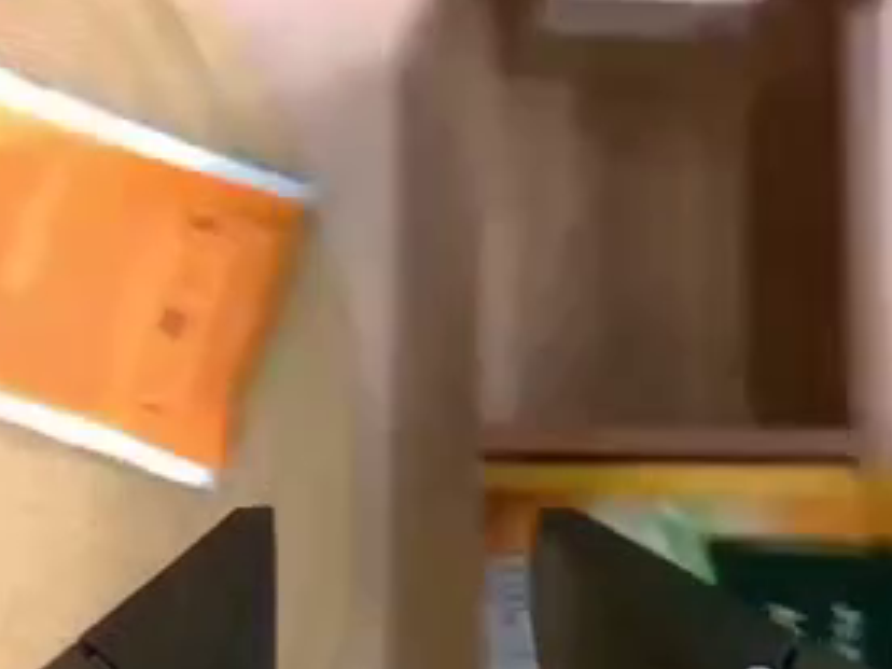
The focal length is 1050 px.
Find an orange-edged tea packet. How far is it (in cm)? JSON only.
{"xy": [66, 247], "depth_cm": 20.8}
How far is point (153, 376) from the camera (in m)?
0.208
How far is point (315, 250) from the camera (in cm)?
21.6
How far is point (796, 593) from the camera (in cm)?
19.5
